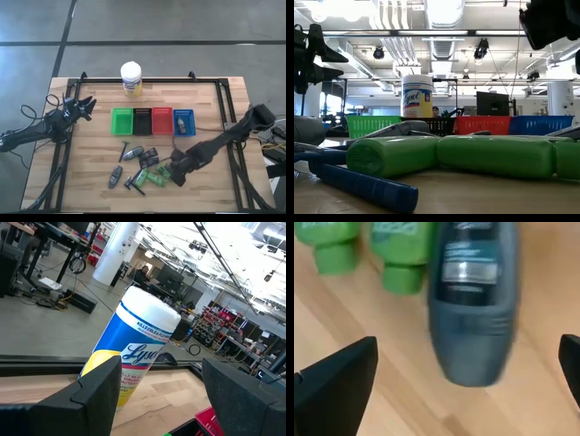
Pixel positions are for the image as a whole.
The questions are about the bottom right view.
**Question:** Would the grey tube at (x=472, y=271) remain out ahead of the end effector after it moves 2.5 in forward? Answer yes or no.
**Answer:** No

